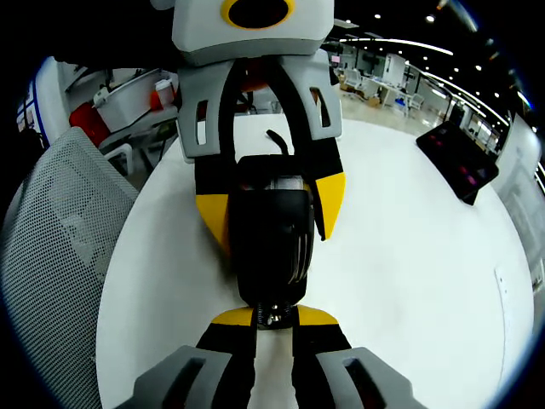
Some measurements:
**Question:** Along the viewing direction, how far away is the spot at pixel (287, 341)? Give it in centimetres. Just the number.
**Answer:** 11

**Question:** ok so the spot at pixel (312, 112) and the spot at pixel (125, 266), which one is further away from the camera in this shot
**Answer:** spot at pixel (125, 266)

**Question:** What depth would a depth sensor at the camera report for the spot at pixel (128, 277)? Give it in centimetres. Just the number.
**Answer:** 13

